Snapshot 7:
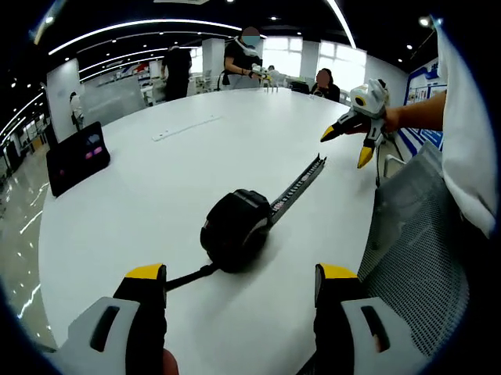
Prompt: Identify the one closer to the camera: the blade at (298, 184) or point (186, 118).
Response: The blade at (298, 184).

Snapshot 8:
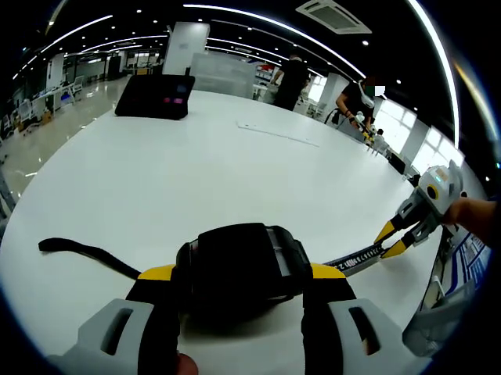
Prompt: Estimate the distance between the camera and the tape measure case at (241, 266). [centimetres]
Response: Approximately 6.9 centimeters.

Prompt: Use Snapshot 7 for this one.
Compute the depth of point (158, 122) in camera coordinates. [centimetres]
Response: Approximately 58.7 centimeters.

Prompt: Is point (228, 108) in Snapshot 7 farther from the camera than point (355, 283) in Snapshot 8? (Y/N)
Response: Y.

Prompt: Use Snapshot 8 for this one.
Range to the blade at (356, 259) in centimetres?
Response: Approximately 17.9 centimeters.

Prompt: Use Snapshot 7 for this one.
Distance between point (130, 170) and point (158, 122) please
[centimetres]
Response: Approximately 36.3 centimeters.

